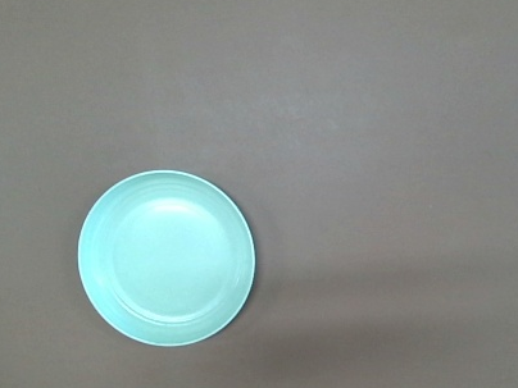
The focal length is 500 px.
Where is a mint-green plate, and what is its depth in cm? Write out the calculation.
Position in the image: (166, 240)
Edges: (78, 258), (254, 258)
Size in pixels = 254 - 78 = 176 px
Physical size ≈ 20.0 cm
Depth = focal length × physical size / size in pixels = 500 × 20.0 / 176 = 56.8 cm
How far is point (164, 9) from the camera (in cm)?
54.1
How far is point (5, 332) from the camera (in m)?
0.597
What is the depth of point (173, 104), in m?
0.554
